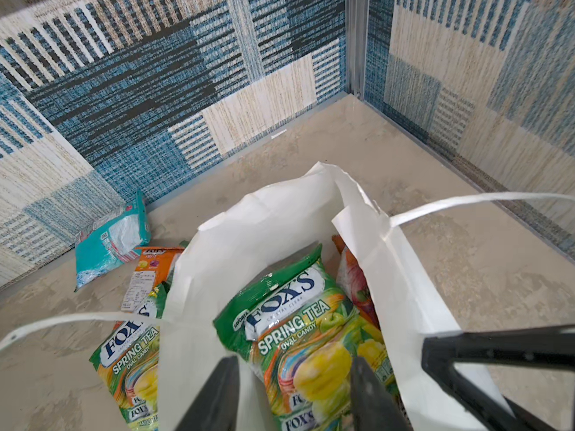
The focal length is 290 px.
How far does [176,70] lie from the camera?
1.619 ft

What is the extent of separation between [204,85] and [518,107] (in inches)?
20.13

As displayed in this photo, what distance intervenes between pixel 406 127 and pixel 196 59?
0.453 m

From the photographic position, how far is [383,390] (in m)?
0.078

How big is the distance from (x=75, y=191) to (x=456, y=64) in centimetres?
68.6

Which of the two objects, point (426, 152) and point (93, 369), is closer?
point (93, 369)

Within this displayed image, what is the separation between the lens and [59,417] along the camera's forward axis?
425mm

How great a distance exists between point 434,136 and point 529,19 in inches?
9.77

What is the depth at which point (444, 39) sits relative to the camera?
1.527ft

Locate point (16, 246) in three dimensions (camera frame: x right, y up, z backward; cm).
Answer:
(-47.8, -5.0, -53.3)

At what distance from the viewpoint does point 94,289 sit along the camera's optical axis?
0.522m

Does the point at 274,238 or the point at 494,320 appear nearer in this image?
the point at 274,238

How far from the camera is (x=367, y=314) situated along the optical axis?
0.276m

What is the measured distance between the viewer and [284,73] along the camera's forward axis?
60.9 cm

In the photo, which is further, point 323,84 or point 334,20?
point 323,84

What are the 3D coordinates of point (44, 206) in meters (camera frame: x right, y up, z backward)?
(-0.421, 0.014, -0.520)

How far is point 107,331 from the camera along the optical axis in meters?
0.478

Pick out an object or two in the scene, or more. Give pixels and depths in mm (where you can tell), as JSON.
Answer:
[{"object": "green-yellow packet", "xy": [287, 314], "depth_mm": 274}, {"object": "reddish packet", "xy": [356, 278]}]
